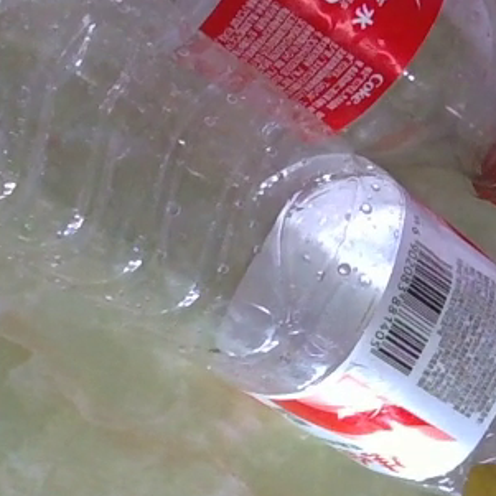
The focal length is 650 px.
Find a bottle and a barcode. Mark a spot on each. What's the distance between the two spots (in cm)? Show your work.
Bottle: pixel (201, 208), depth ≈ 12.7 cm
Barcode: pixel (421, 299), depth ≈ 14.4 cm
Gap in the image plane ≈ 5.3 cm
Depth gap = 14.4 − 12.7 = 1.7 cm
Total distance = √(gap in the image plane² + depth gap²) = √(5.3² + 1.7²) = 5.6 cm
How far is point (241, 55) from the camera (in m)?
0.150
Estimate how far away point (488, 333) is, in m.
0.153
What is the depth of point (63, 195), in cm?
11.8
